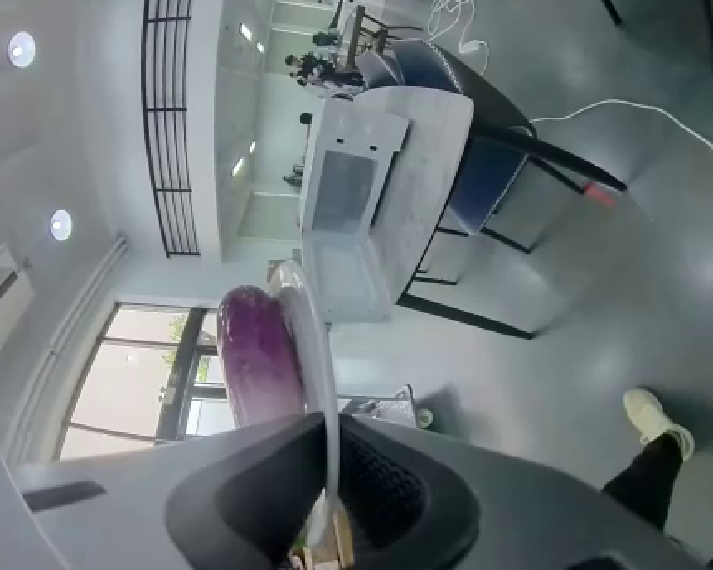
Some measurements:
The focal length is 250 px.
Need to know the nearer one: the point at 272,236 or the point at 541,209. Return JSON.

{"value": "point at 541,209"}

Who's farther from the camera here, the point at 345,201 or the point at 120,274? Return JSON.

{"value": "point at 120,274"}

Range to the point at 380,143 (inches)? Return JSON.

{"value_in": 26.0}

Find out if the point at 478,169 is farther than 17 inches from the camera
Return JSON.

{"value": true}

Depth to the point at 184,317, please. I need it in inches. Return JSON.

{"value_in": 161.6}

